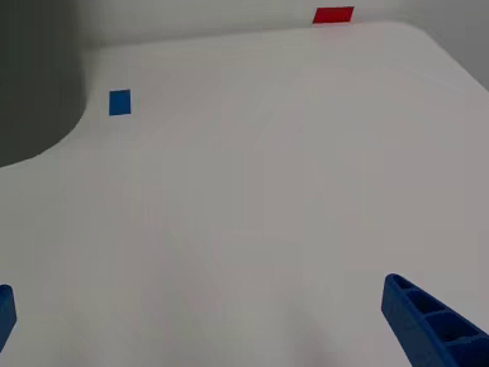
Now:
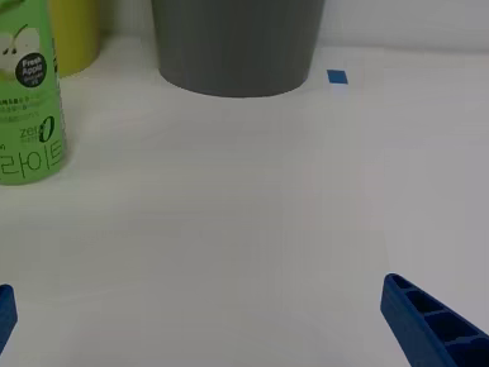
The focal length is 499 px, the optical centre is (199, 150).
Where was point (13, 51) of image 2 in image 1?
out of view
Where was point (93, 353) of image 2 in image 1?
out of view
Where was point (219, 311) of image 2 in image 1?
out of view
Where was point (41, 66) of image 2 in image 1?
out of view
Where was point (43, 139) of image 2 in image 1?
out of view
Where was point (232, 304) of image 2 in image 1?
out of view
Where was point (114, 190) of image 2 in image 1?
out of view
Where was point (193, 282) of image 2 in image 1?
out of view
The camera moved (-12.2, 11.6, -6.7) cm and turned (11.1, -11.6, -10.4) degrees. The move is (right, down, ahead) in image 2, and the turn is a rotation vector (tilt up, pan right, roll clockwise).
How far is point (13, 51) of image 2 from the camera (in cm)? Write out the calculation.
Same point in image 1: out of view, so can't triangulate
Depth by eye: about 28.5 cm
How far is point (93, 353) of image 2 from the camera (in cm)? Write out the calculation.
Same point in image 1: out of view, so can't triangulate
Depth by eye: about 21.7 cm
